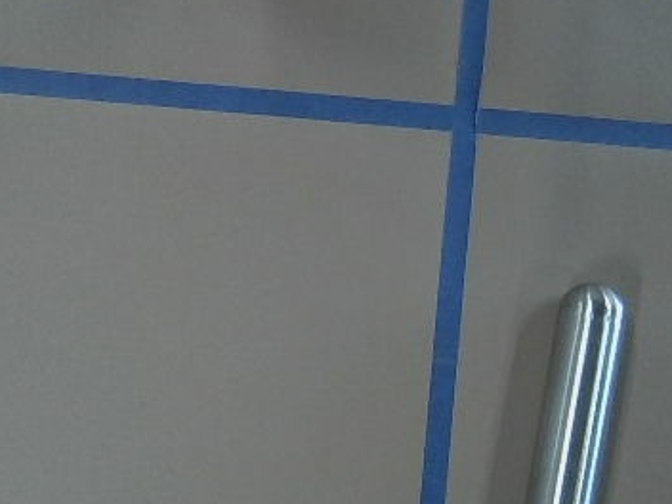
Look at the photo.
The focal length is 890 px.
Q: What's the 3D distance the spot at (220, 243) to the spot at (659, 121)? No need to be exact.
A: approximately 7 inches
Q: what depth is the spot at (659, 121) at
No need to be exact.
A: approximately 14 inches
Q: From where this photo was taken, how far away is the spot at (220, 243)? No need to be exact.
A: approximately 13 inches
Q: The spot at (646, 293) — depth? No need to be exact.
A: approximately 14 inches
Q: I need to know if the spot at (296, 92) is closer than 7 inches to the camera.
A: no
Q: How far does the camera sit from the spot at (128, 84)? No need to be exact.
A: approximately 13 inches
Q: Give the depth of the spot at (518, 81) relative to the camera. No need to be exact.
A: approximately 14 inches
